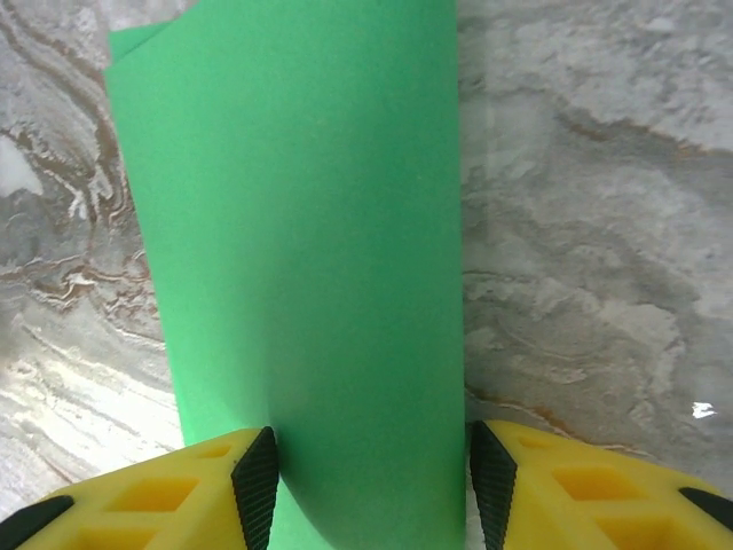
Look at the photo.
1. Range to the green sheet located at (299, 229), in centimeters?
8.8 cm
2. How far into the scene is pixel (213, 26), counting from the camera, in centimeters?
8.8 cm
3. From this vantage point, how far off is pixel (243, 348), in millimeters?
104 mm
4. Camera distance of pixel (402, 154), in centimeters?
7.8 cm
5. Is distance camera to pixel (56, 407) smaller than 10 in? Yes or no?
yes
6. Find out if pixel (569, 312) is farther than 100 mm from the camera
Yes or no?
no
